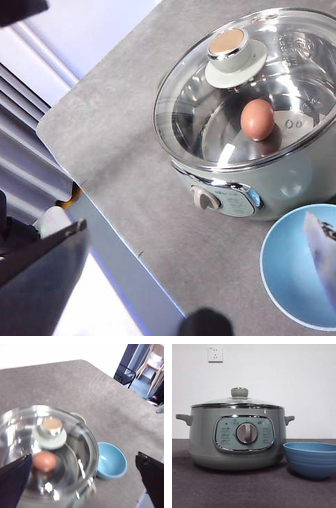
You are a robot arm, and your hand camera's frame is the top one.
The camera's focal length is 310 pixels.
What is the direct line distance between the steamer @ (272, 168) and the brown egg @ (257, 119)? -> 10.3 cm
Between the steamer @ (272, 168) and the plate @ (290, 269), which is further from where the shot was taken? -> the plate
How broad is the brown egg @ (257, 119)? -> 4.0 cm
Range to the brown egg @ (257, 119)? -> 38.1 cm
